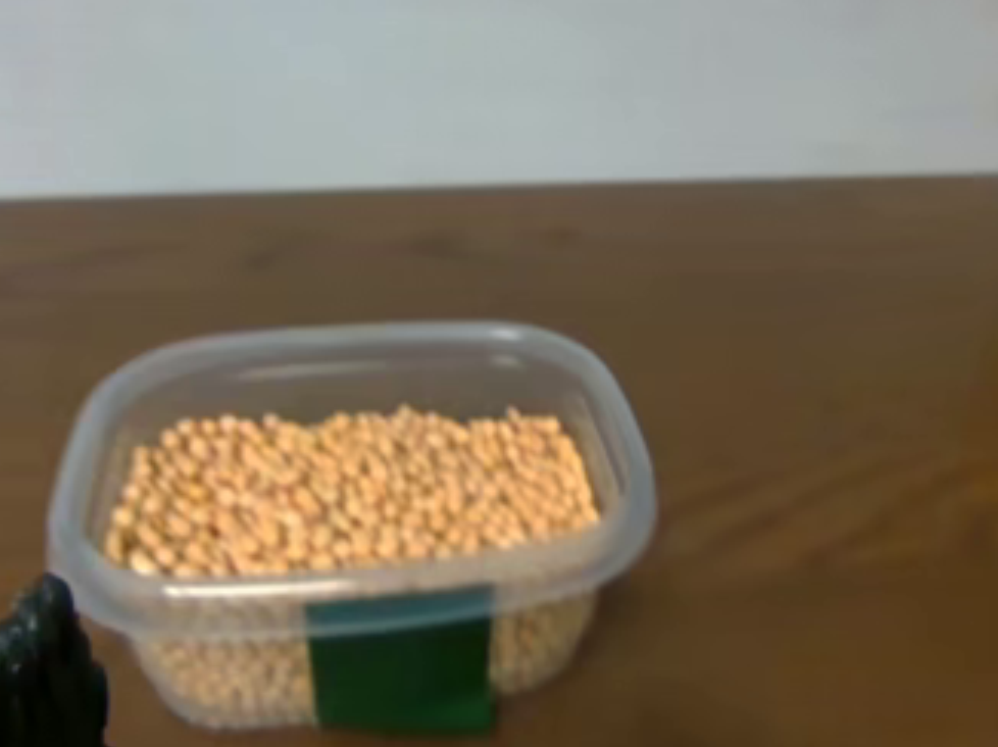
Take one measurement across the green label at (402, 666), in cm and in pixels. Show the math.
True span ≈ 4.5 cm
Edge pixels: (315, 673), (489, 660)
Span in pixels = √((489 - 315)² + (673 - 660)²) = 174 px
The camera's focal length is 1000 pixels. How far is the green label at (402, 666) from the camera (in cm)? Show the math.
Depth = focal length · true span / span in pixels = 1000 · 4.5 / 174 = 25.9 cm
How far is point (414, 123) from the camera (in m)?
0.591
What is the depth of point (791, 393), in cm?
44.0
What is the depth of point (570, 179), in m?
0.631
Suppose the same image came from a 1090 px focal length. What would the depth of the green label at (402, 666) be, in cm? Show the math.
Depth = focal length · true span / span in pixels = 1090 · 4.5 / 174 = 28.2 cm
